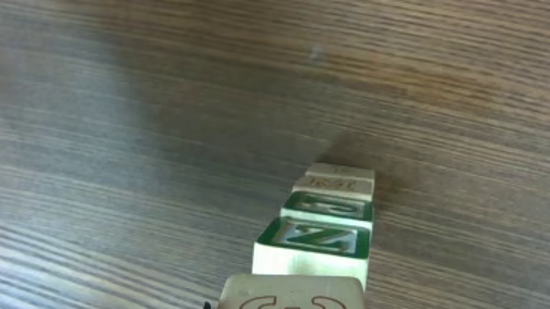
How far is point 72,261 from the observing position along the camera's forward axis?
0.912ft

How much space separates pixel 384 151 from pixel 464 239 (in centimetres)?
5.8

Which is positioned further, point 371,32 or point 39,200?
point 39,200

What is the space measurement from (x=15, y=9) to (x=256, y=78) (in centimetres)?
13.8

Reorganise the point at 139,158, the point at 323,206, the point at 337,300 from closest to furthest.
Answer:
the point at 337,300, the point at 323,206, the point at 139,158

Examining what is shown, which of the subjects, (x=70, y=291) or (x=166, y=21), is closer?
(x=166, y=21)

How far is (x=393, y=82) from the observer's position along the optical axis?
230mm

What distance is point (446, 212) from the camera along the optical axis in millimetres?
232

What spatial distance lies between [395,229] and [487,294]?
55 mm

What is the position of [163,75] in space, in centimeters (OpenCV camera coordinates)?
(-5.7, -4.1, 25.3)

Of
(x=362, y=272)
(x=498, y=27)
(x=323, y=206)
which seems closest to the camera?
(x=362, y=272)

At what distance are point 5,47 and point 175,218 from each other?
13.3 cm

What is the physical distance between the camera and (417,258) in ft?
0.779

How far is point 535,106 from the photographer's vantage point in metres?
0.218

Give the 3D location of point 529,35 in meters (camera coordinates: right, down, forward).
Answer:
(0.116, -0.054, 0.215)

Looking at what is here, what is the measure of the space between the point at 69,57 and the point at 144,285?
13.0cm

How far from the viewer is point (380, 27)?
0.749 feet

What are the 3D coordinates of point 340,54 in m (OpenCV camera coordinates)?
(0.032, -0.048, 0.233)

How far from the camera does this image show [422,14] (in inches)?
8.80

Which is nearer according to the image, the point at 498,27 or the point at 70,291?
the point at 498,27

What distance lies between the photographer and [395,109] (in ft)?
0.758

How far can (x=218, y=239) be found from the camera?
0.258 meters
